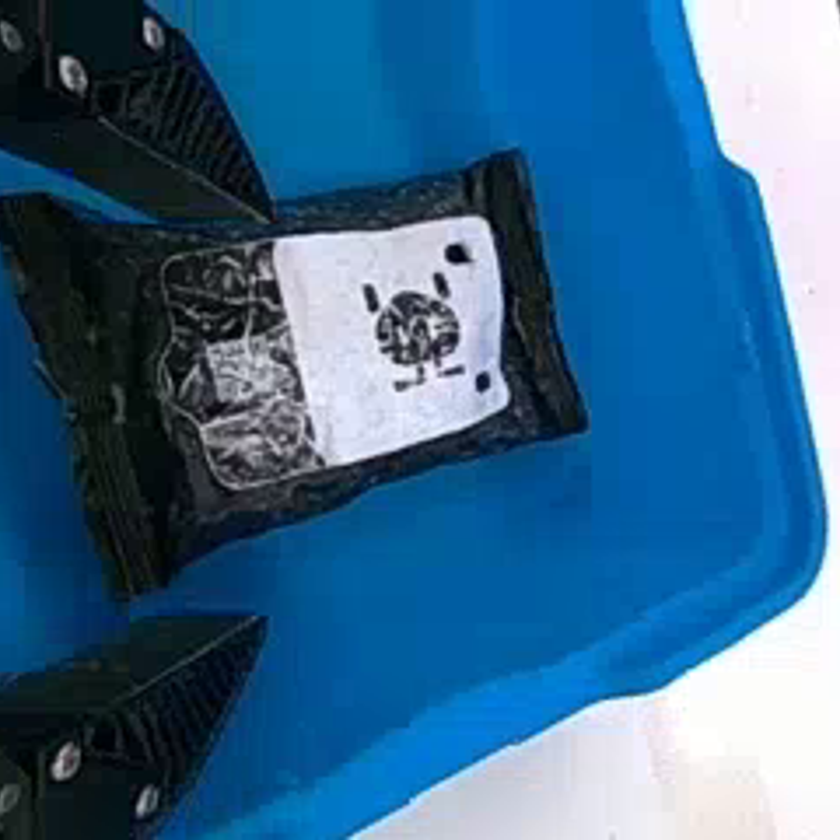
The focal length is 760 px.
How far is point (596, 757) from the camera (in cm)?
25.4
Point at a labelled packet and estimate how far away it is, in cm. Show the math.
Pixel: (292, 358)
Opposite edges: (62, 398), (537, 240)
Apparent size = sqrt((537 - 62)^2 + (398 - 240)^2) = 501 px
True size ≈ 13.1 cm
Depth = focal length * true size / apparent size = 760 * 13.1 / 501 = 19.9 cm
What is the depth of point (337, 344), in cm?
19.0
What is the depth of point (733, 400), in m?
0.210
